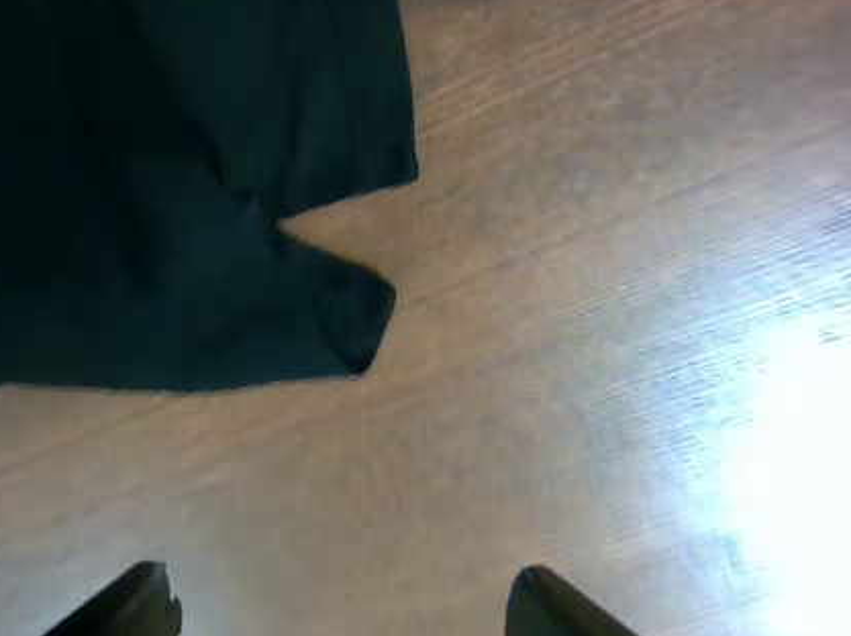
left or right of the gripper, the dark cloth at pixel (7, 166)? Left.
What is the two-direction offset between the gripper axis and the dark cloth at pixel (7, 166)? 0.107 m to the left, 0.039 m up.
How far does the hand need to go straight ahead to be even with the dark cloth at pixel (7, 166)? 0.144 m.
